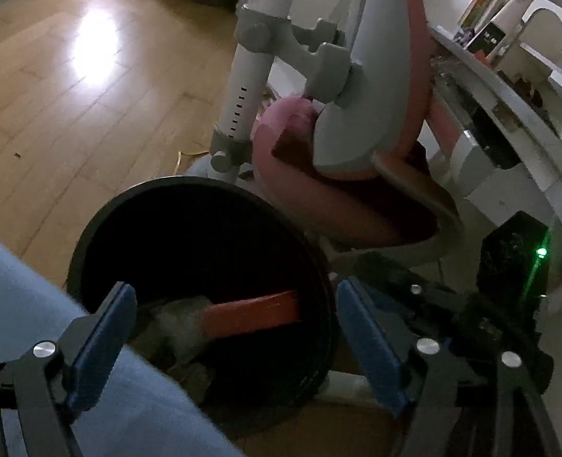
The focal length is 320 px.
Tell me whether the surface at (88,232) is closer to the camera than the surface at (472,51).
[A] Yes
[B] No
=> [A]
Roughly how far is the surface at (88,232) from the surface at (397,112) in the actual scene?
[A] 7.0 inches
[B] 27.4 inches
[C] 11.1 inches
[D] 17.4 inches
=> [D]
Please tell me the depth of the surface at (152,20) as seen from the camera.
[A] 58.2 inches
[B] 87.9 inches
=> [A]
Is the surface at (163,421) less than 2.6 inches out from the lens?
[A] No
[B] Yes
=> [A]
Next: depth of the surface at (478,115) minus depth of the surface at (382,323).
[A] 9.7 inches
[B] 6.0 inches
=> [A]
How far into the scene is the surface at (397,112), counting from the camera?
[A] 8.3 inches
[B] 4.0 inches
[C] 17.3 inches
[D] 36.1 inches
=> [C]
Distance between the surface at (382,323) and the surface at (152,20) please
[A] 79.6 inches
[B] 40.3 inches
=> [A]
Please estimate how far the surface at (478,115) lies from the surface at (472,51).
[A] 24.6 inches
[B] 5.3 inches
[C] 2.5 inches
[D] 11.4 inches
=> [A]
